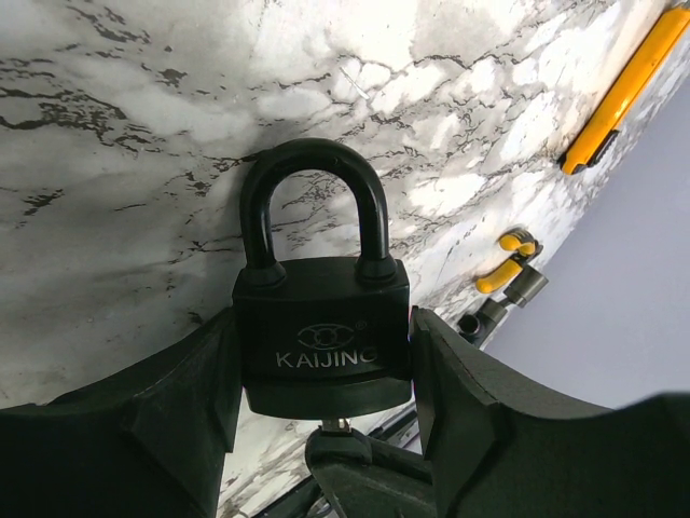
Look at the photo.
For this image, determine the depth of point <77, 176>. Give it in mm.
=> 85 mm
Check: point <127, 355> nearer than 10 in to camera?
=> yep
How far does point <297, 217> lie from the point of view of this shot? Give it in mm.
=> 142 mm
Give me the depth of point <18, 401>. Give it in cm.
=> 10.8 cm
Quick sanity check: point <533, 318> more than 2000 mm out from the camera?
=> nope
